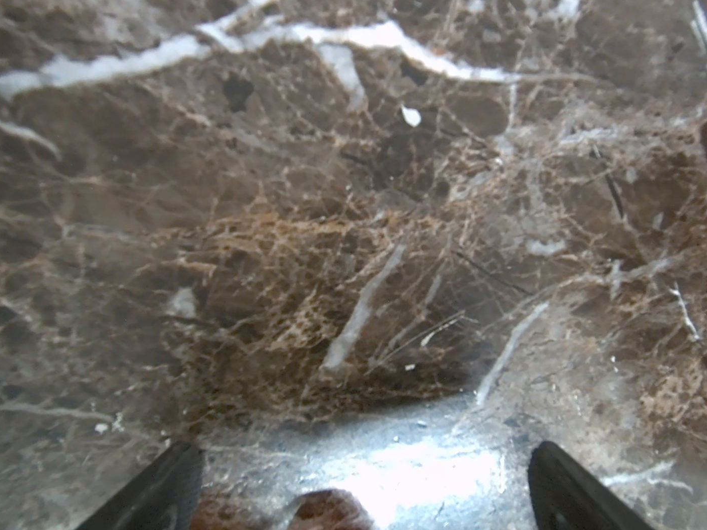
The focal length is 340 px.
| depth to the point at (125, 516) | 0.068m |
| depth of the point at (341, 343) | 0.104m |
| measured distance the point at (362, 434) to the point at (341, 343) | 0.029m |
| the point at (34, 344) camera range | 0.090m |
| the point at (294, 498) range from camera | 0.106m |
| the point at (601, 366) to the point at (294, 498) dist | 0.117m |
| the point at (601, 366) depth estimate | 0.123m |
| the point at (624, 383) z distance from camera | 0.125m |
